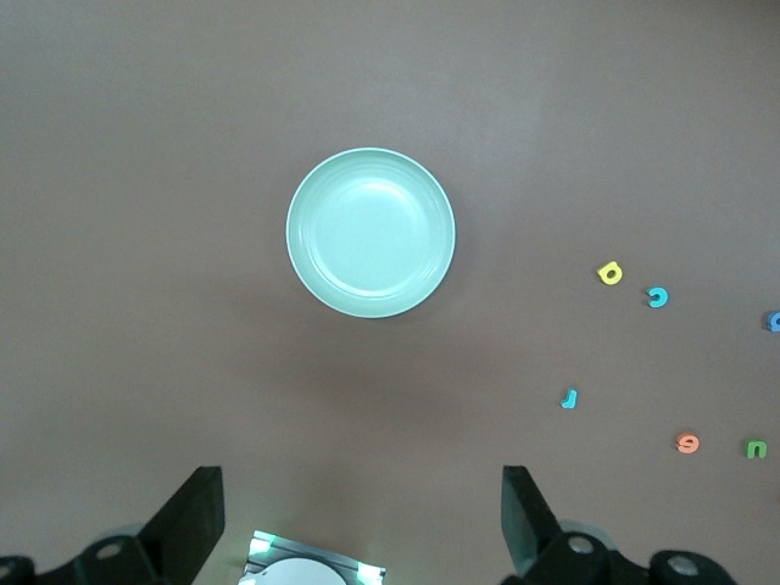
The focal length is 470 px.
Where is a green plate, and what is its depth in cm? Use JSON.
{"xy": [369, 218], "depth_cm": 56.6}
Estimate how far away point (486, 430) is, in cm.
62.3
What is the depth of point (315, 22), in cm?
53.1
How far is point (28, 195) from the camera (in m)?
0.58
